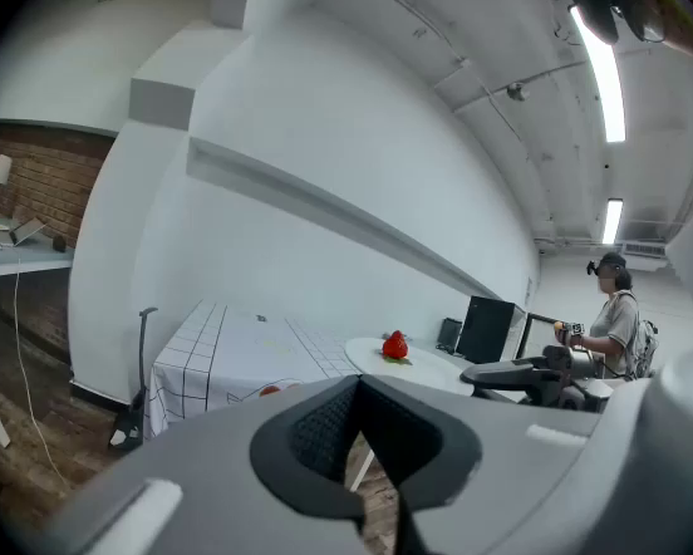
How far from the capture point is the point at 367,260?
1253 mm

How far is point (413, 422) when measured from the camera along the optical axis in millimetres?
62

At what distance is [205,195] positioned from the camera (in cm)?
80.8

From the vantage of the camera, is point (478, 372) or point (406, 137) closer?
point (478, 372)

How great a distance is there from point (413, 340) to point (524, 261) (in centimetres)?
307.2

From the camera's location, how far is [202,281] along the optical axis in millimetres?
843

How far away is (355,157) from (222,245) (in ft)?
2.83

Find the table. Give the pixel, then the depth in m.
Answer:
[234,343], 0.514 m

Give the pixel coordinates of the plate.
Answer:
(429,359)

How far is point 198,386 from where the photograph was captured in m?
0.31

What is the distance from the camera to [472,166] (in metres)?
1.60

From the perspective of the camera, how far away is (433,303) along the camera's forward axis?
1.61m

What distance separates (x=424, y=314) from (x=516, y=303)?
2.45 meters

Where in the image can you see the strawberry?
(394, 343)

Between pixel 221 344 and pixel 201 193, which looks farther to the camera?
pixel 201 193

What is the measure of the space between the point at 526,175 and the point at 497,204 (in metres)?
0.73

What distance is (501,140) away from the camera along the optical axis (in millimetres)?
1531

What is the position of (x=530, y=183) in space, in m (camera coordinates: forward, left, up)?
(1.879, -2.627, 1.424)

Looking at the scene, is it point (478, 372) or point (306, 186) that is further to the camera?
point (306, 186)

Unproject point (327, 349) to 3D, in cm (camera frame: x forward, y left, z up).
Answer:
(73.0, 8.1, -28.9)
